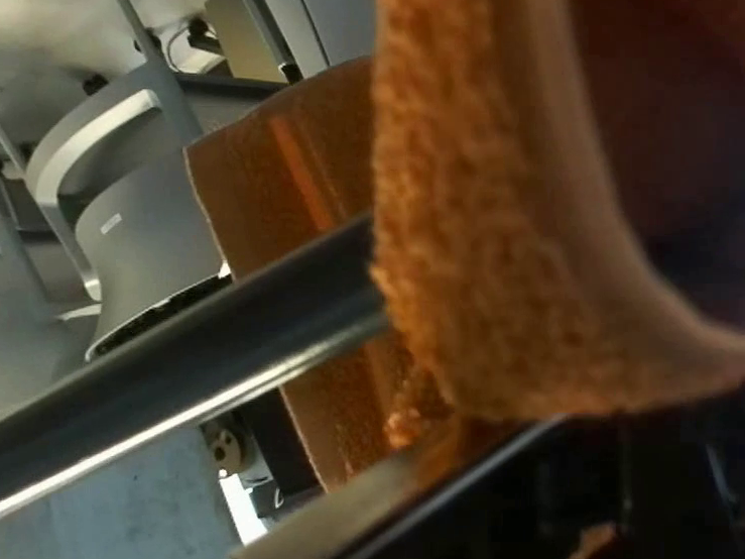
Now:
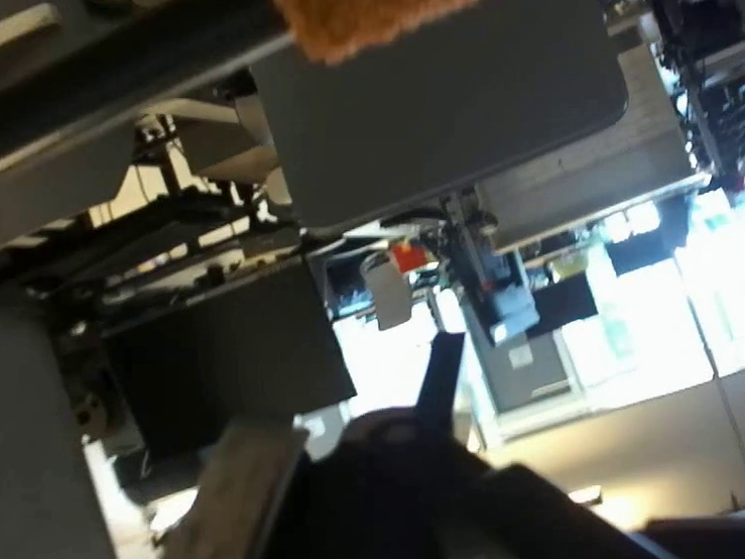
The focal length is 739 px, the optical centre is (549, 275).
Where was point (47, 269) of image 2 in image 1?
hidden
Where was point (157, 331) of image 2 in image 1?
hidden
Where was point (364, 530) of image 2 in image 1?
on the gripper
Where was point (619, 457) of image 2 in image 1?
hidden
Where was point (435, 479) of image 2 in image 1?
on the gripper
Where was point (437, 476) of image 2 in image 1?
on the gripper
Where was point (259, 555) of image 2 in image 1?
on the gripper
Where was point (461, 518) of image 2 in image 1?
on the gripper
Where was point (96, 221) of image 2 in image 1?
hidden
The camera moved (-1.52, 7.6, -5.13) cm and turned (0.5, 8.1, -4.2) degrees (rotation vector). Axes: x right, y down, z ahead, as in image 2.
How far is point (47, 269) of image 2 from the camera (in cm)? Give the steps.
Match in image 1: hidden, so can't triangulate
Depth: about 175.4 cm
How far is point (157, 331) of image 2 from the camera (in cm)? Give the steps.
Match in image 1: hidden, so can't triangulate
Depth: about 209.1 cm
